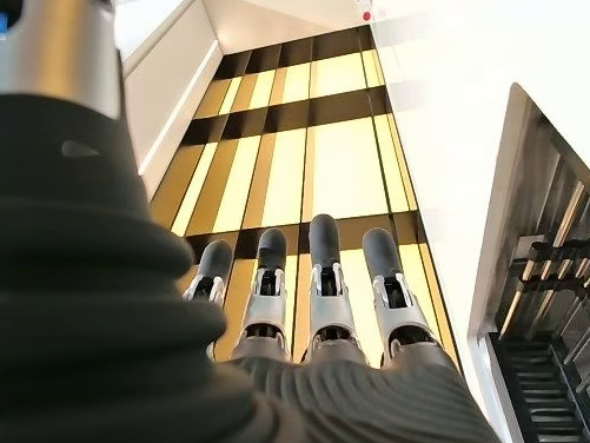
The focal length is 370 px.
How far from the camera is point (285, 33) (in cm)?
152.9

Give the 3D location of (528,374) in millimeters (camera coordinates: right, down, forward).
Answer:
(277, 178, 475)

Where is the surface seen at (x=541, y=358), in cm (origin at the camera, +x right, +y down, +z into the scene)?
(29.8, 16.3, 48.2)

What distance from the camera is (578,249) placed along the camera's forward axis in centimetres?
35.1

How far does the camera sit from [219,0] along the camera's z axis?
1.443 metres

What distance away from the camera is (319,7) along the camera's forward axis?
142.7 centimetres

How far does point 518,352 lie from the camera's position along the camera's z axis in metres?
0.488

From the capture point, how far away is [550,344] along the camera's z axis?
1.595 feet

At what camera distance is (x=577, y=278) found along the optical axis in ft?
1.262

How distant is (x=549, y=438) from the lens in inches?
17.07

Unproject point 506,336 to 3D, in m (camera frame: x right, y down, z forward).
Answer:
(0.265, 0.141, 0.494)

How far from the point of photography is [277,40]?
155.7 centimetres
